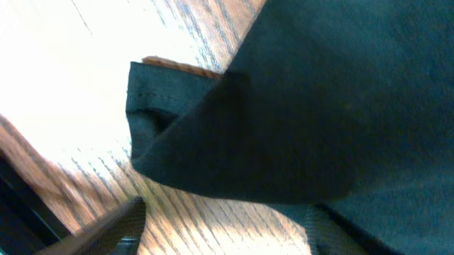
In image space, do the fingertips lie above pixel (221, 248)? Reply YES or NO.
YES
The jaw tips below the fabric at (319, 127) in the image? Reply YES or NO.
YES
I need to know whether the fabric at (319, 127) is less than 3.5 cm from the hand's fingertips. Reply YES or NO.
NO
